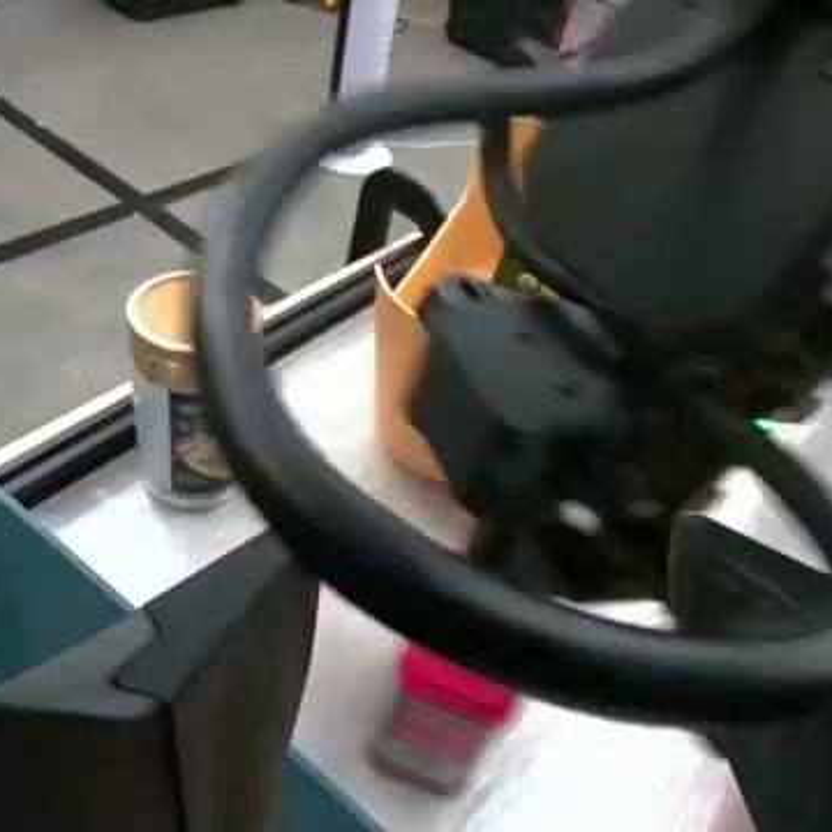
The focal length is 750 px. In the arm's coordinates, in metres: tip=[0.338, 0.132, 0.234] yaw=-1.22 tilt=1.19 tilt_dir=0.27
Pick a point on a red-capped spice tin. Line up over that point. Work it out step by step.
Red-capped spice tin: pixel (458, 724)
Where the gripper would land: below the image
Offset right in the image ≈ 0.040 m
Offset up in the image ≈ 0.076 m
Image right, in the arm's axes = (cos(yaw), sin(yaw)) = (cos(-1.22), sin(-1.22)) = (0.344, -0.939)
Image up, in the arm's axes = (-sin(yaw), cos(yaw)) = (0.939, 0.344)
Move = offset right × image right + offset up × image up = 0.040 × (0.344, -0.939) + 0.076 × (0.939, 0.344) = (0.085, -0.011) m
New position = tip + move = (0.338, 0.132) + (0.085, -0.011) = (0.423, 0.121) m
Distance to move = √(0.085² + (-0.011)²) = 0.086 m
Lined up to begin with (within 0.02 m)? 0.086 ≥ 0.02, so no
